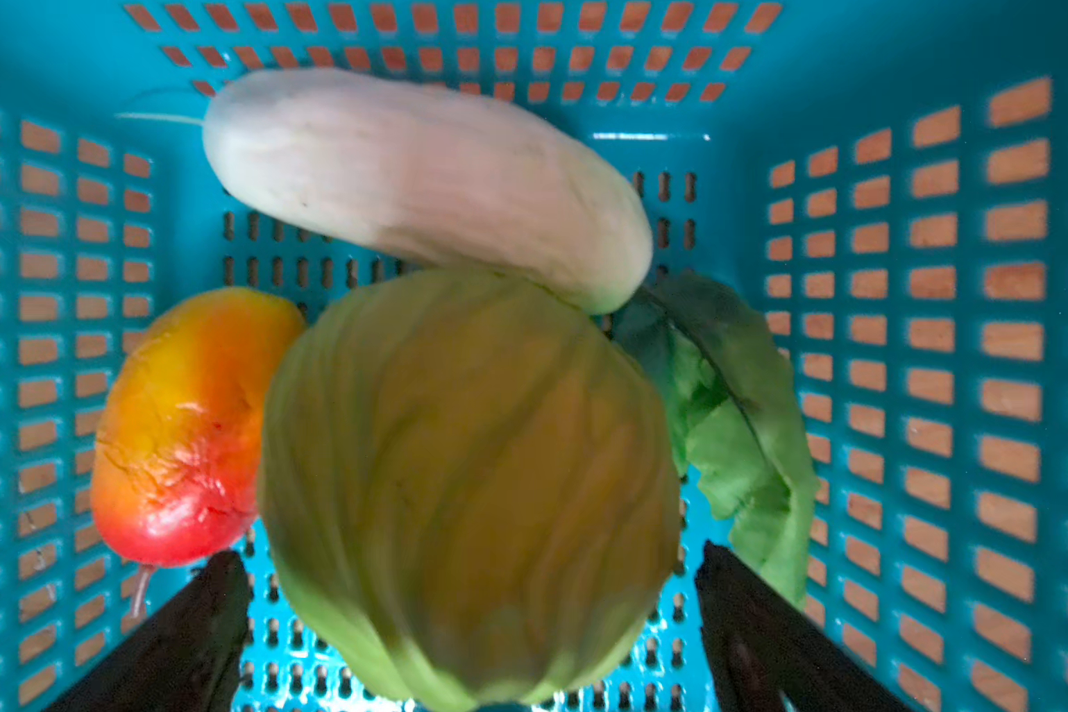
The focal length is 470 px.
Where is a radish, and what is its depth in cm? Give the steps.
Location: (422, 185)
Edges: (208, 110), (652, 238)
Size in the image = sqrt((652 - 208)^2 + (238 - 110)^2) = 462 px
True size ≈ 12.5 cm
Depth = focal length * true size / size in the image = 470 * 12.5 / 462 = 12.7 cm
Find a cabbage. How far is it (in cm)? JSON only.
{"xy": [467, 480], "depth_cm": 7.7}
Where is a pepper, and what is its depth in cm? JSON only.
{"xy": [186, 428], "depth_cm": 12.5}
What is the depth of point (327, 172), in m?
0.120
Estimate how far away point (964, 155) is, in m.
0.097
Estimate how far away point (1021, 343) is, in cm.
9.0
